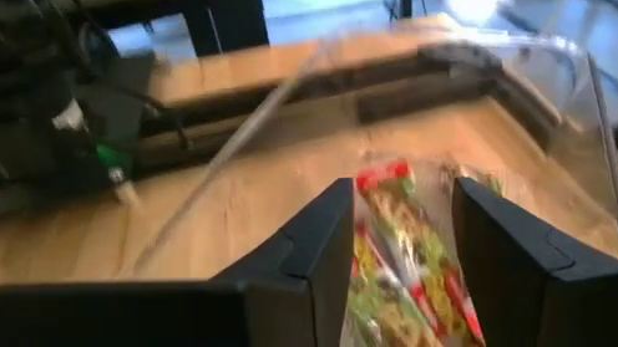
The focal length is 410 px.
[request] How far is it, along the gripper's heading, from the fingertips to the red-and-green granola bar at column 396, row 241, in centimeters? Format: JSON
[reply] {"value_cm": 10.6}
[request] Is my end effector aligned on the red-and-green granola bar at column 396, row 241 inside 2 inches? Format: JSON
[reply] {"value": false}
